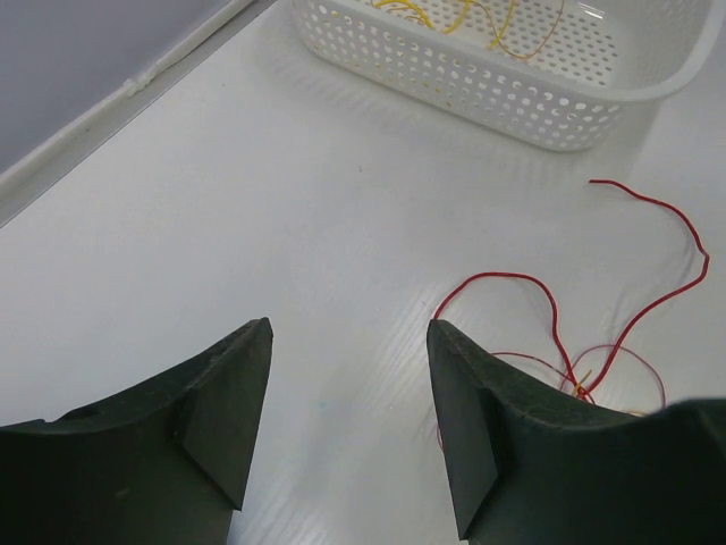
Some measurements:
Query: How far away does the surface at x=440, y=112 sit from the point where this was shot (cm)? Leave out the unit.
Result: 39.0
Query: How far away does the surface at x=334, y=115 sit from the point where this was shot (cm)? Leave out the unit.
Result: 38.8
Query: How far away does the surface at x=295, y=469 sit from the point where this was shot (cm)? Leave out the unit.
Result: 27.3
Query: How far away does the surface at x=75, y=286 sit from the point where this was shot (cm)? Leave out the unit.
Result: 32.0
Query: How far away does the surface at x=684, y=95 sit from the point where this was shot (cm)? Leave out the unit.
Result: 40.4
